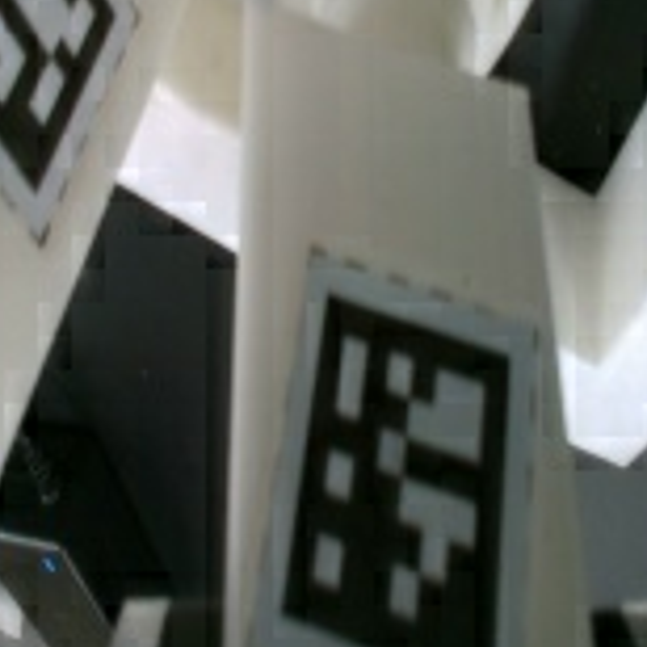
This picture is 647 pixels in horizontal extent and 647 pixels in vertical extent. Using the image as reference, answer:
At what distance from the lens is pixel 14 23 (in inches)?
3.51

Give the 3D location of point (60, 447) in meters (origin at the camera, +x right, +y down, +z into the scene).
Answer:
(-0.112, 0.030, 0.290)

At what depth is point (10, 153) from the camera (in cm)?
8.9

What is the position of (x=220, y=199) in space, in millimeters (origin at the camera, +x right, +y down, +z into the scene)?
(-23, -16, 150)

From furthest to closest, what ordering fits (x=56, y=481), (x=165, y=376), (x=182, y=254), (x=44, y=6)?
(x=56, y=481) > (x=165, y=376) > (x=182, y=254) > (x=44, y=6)

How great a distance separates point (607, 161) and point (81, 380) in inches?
7.98

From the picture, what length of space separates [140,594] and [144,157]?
8.12 inches

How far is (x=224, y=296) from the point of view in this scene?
0.730 feet

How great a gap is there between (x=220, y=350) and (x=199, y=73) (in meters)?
0.105

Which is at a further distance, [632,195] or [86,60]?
[632,195]

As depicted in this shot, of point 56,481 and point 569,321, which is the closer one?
point 569,321

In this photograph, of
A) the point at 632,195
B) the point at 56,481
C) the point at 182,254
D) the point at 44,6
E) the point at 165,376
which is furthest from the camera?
the point at 56,481

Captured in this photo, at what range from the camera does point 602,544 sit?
0.795ft

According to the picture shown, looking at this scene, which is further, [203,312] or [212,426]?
[212,426]

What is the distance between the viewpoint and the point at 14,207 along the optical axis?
8.9cm

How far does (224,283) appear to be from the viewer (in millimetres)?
219

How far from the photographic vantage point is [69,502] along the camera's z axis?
282 millimetres

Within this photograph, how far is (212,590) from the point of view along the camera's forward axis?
34.4 centimetres

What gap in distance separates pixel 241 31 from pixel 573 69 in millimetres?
76

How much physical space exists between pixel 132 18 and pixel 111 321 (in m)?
0.154

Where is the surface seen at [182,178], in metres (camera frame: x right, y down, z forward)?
(-0.031, -0.018, 0.149)

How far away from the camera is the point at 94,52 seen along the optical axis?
97 mm
